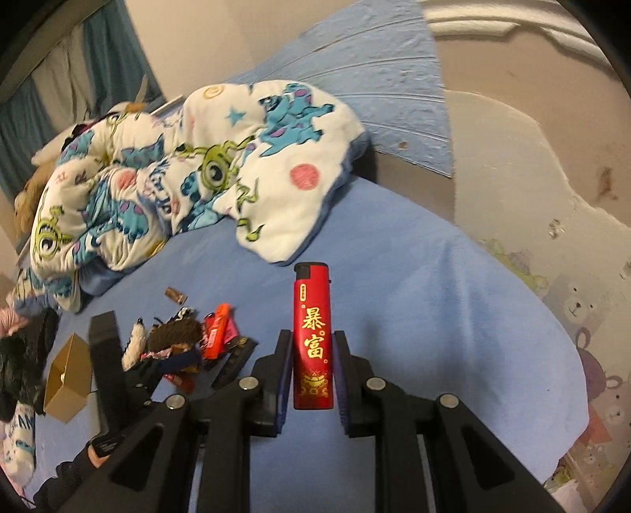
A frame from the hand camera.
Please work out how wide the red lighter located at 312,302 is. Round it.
0.02 meters
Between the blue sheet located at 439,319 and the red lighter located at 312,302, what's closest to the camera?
the red lighter
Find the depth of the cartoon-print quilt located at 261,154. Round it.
0.45 meters
